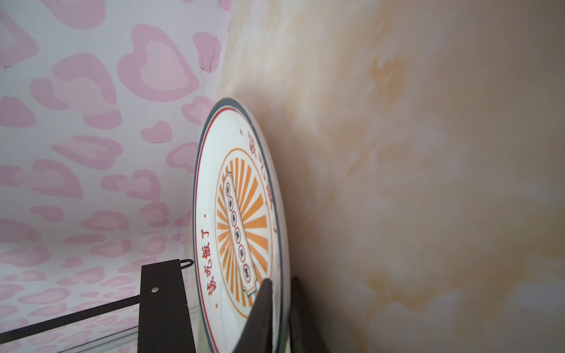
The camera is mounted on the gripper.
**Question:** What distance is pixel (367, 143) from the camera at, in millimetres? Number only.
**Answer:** 68

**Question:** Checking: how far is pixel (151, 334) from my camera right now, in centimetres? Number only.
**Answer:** 20.7

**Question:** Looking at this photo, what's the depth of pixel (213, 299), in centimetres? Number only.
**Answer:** 18.7

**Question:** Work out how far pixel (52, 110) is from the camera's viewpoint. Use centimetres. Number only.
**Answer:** 20.4

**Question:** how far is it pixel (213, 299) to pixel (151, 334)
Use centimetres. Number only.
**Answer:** 8.8

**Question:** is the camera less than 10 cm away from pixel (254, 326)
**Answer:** Yes

